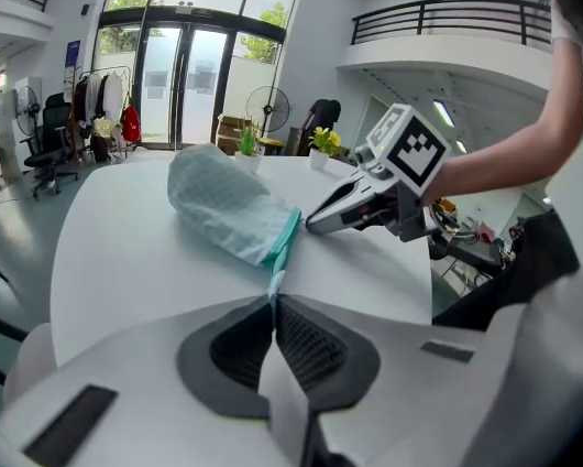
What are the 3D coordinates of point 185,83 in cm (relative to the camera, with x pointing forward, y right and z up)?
(180.4, -178.6, 258.4)

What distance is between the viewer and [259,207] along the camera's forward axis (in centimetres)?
22.0

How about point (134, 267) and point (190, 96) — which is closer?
point (134, 267)

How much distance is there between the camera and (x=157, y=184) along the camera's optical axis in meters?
0.233

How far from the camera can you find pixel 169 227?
0.560ft

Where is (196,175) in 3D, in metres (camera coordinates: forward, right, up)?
(0.163, -0.109, 0.066)

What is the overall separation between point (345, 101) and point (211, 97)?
2844 millimetres

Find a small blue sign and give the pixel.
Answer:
(69, 51)

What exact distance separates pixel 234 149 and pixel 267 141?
56.1 cm

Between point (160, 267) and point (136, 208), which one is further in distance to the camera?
point (136, 208)

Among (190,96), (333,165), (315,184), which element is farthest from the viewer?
(190,96)

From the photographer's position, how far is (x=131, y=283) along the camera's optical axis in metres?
0.105

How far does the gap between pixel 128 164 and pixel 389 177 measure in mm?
506

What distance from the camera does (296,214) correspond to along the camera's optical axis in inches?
9.28

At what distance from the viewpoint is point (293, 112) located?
2727 mm

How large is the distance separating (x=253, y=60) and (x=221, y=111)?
117.9 cm

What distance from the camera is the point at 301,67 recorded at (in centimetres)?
219.7

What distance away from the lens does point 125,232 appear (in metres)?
0.138

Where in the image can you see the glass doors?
(183, 84)
